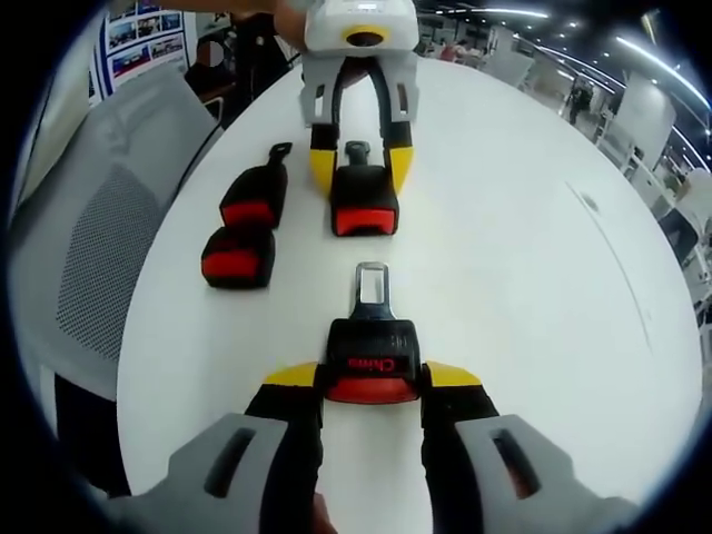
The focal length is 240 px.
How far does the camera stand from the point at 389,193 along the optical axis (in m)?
0.18

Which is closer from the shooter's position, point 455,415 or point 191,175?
point 455,415

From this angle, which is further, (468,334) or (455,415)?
(468,334)

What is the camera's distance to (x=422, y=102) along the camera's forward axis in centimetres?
37.8

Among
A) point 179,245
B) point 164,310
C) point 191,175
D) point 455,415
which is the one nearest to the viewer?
point 455,415

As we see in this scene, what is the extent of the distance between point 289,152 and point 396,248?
0.19m

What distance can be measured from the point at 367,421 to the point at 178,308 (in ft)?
0.55

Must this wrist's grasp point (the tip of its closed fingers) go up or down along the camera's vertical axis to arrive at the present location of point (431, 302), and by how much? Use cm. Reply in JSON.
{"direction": "up", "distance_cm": 3.5}

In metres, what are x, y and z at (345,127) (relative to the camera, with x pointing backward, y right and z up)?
(-0.311, -0.025, 0.207)

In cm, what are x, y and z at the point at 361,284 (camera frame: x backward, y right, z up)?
(-15.4, -0.1, -1.2)

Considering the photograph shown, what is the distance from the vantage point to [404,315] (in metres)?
0.16

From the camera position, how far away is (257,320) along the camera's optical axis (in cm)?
14.9

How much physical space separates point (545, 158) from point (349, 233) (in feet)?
1.34

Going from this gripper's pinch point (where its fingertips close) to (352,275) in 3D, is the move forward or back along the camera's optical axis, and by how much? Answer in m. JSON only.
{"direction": "forward", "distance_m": 0.048}

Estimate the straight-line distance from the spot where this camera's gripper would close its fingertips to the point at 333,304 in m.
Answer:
0.06

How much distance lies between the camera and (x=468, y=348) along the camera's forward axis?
0.14 metres

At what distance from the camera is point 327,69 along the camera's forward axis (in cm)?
13.6

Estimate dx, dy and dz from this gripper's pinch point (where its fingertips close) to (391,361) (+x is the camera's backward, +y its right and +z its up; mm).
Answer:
(14, 10, 13)

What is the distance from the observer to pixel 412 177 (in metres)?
0.24

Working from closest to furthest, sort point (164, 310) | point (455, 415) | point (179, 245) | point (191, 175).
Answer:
point (455, 415), point (164, 310), point (179, 245), point (191, 175)

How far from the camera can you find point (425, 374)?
3.92 inches

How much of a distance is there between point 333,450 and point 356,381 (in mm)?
52

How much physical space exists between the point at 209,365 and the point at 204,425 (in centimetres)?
4.5

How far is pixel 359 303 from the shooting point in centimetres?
14.6

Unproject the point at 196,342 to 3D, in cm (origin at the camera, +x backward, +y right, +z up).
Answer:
(-13.5, -12.2, -5.6)

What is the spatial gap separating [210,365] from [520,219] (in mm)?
322

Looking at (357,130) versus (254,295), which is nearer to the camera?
(254,295)
